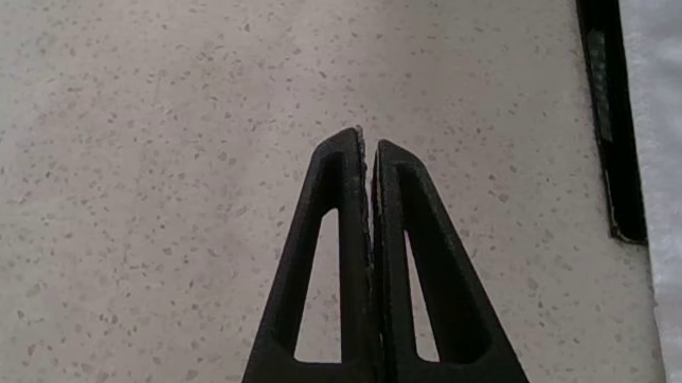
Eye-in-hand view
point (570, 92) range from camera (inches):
14
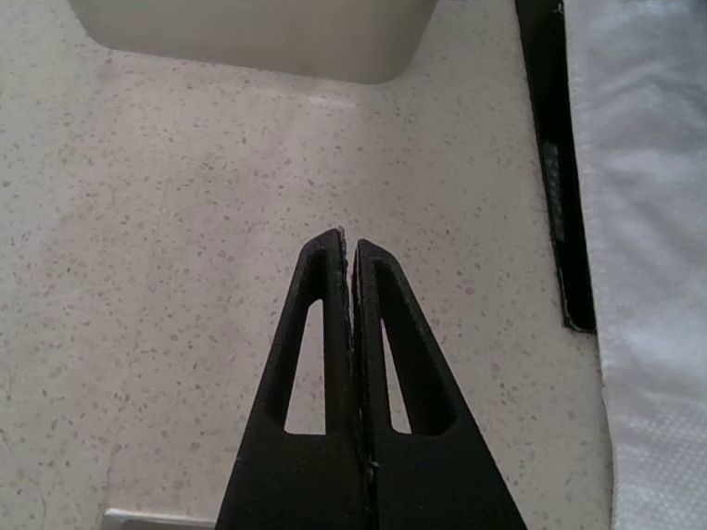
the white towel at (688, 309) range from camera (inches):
13
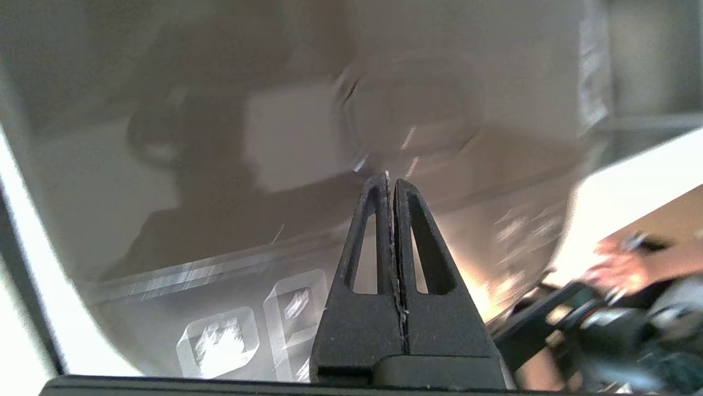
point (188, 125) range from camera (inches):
5
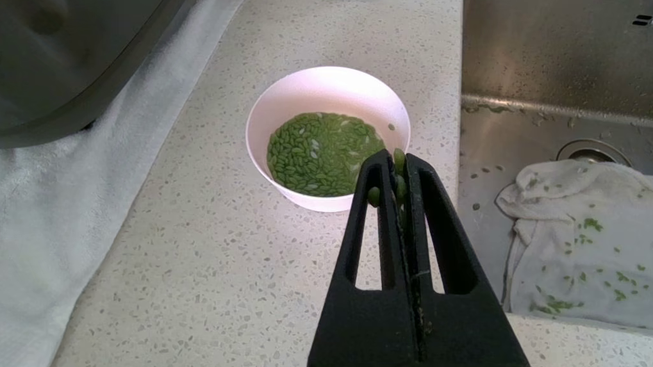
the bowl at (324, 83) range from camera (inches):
13
